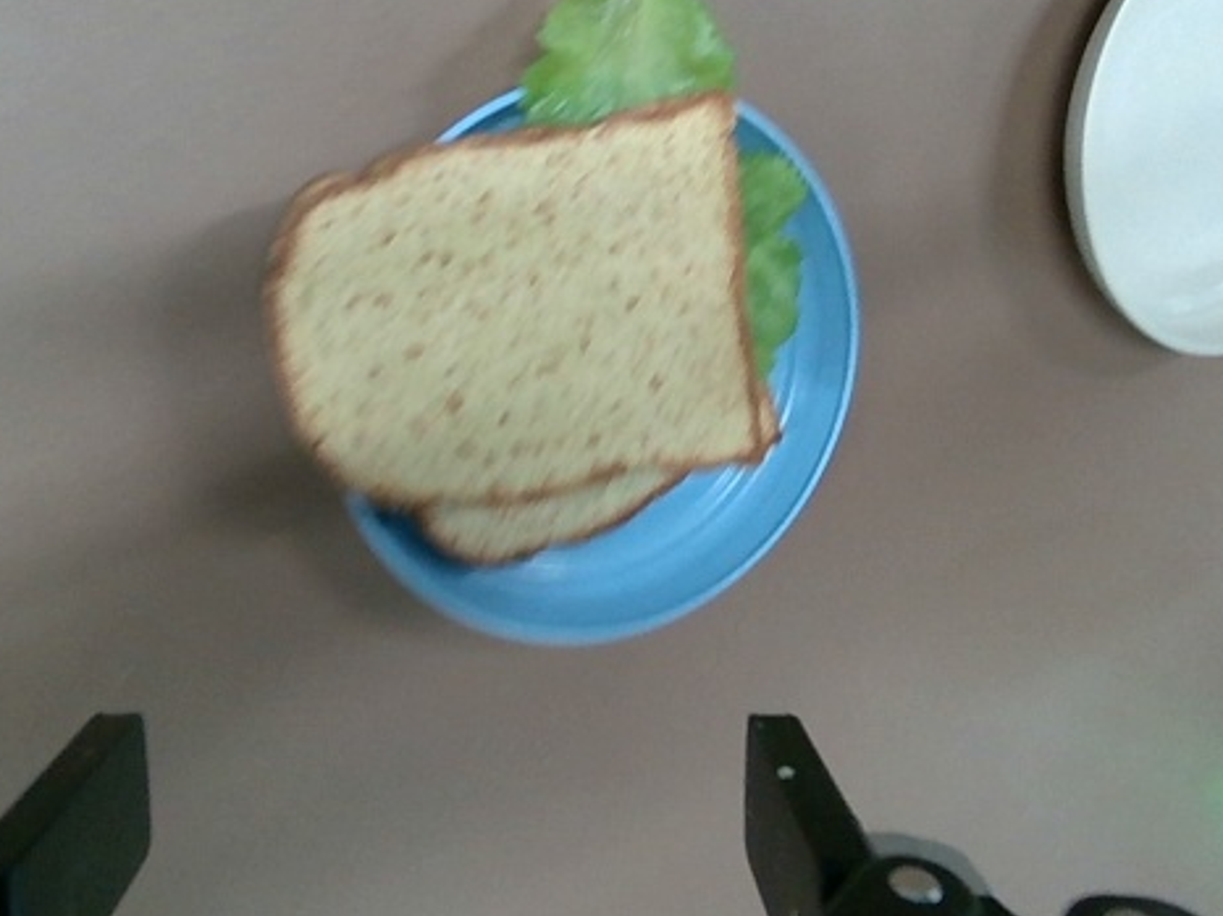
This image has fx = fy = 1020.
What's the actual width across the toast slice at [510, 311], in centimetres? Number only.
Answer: 15.3
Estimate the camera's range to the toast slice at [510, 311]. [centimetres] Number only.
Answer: 31.5
